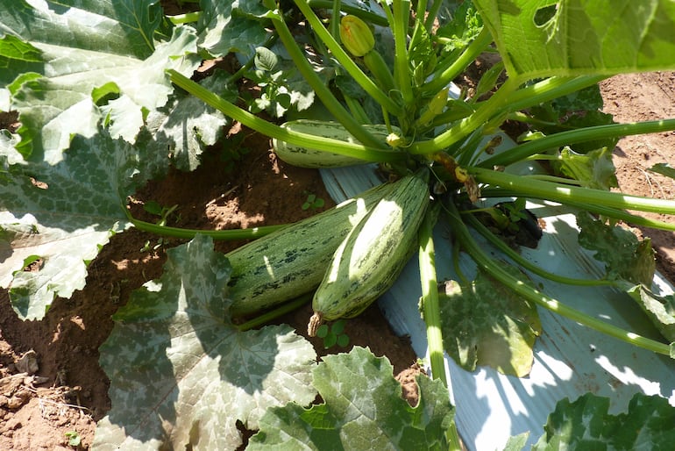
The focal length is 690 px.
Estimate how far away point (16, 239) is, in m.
0.684
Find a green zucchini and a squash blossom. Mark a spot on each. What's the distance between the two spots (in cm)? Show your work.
Green zucchini: at (373, 253), depth ~ 72.4 cm
Squash blossom: at (356, 35), depth ~ 75.2 cm
Difference across the image ~ 23.5 cm
Depth difference = 75.2 - 72.4 = 2.8 cm
Distance = sqrt(difference across the image**2 + depth difference**2) = sqrt(23.5**2 + 2.8**2) = 23.7 cm
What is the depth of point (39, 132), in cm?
56.1
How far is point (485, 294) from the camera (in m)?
0.755
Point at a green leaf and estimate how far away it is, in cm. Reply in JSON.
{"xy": [358, 411], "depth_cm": 57.2}
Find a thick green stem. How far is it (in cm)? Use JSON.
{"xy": [282, 131], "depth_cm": 71.9}
